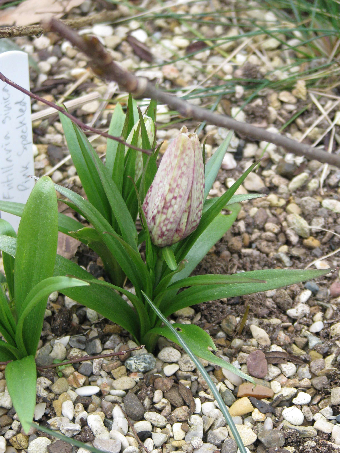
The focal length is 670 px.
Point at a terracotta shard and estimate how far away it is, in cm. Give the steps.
Pixel: (254, 391)
Opposite edges: (238, 389), (273, 393)
Size in pixels = sqrt((273 - 238)**2 + (393 - 389)**2) = 35 px
True size ~ 1.3 cm
Distance = focal length * true size / size in pixels = 670 * 1.3 / 35 = 24.9 cm
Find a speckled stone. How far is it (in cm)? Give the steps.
Pixel: (141, 363)
Opposite edges: (125, 364), (155, 361)
Size in pixels = sqrt((155 - 125)**2 + (364 - 361)**2) = 30 px
True size ~ 1.2 cm
Distance = focal length * true size / size in pixels = 670 * 1.2 / 30 = 26.8 cm
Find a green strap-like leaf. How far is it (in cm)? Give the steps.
Pixel: (36, 253)
Opposite edges: (27, 353), (44, 176)
Size in pixels = sqrt((44 - 27)**2 + (353 - 176)**2) = 178 px
True size ~ 6.1 cm
Distance = focal length * true size / size in pixels = 670 * 6.1 / 178 = 23.0 cm
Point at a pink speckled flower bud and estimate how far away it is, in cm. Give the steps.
Pixel: (176, 192)
Opposite edges: (163, 246), (189, 132)
Size in pixels = sqrt((189 - 163)**2 + (246 - 132)**2) = 117 px
True size ~ 3.8 cm
Distance = focal length * true size / size in pixels = 670 * 3.8 / 117 = 21.8 cm
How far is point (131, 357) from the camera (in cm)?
26.1
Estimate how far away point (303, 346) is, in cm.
27.8
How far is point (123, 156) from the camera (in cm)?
25.5
